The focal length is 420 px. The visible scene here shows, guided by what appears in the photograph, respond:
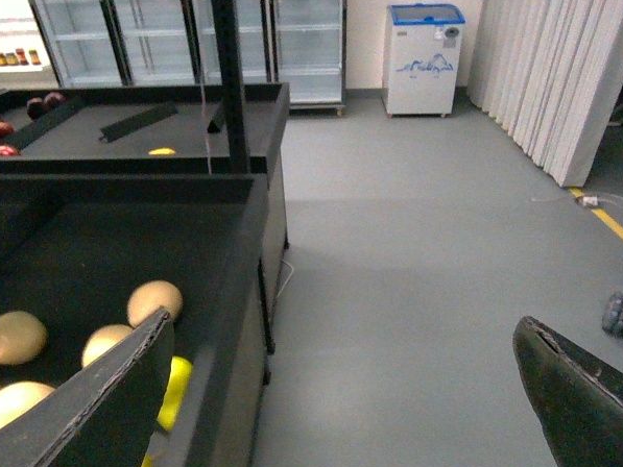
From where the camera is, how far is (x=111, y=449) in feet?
0.243

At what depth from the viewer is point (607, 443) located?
0.073 meters

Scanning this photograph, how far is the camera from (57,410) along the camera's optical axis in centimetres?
6.7

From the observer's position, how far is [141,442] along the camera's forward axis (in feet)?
0.277

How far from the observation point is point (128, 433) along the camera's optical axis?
0.079 m

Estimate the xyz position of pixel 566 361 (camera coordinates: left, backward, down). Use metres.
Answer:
(-0.050, -0.081, 0.025)

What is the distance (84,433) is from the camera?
0.217ft

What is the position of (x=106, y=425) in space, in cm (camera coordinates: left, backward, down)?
(3.6, -7.2, 3.4)

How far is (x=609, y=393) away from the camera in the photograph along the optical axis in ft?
0.237

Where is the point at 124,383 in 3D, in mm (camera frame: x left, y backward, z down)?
(35, -77, 28)

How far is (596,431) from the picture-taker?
0.246 feet

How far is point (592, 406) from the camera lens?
75 mm
